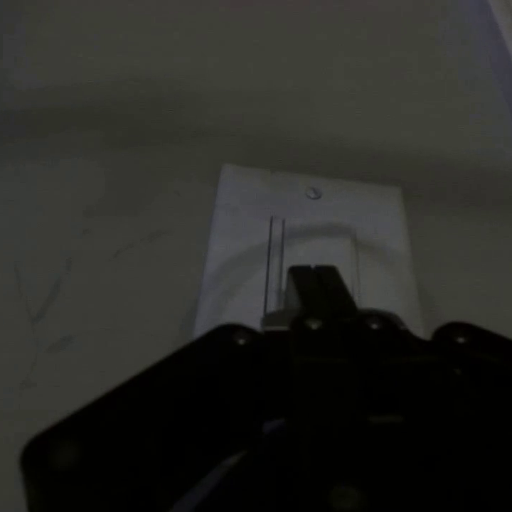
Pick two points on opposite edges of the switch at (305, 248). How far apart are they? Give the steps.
True span ≈ 8.5 cm
Endpoints: (207, 250), (410, 246)
Span in the image = √((410 − 207)² + (250 − 246)²) = 203 px
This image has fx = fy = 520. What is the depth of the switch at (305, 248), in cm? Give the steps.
Distance = focal length × true span ÷ span in the image = 520 × 8.5 ÷ 203 = 21.8 cm
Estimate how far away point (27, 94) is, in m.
0.26
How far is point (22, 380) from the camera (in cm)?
17.1
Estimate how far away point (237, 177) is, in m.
0.23
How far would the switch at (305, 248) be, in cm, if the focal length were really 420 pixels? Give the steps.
Distance = focal length × true span ÷ span in the image = 420 × 8.5 ÷ 203 = 17.6 cm
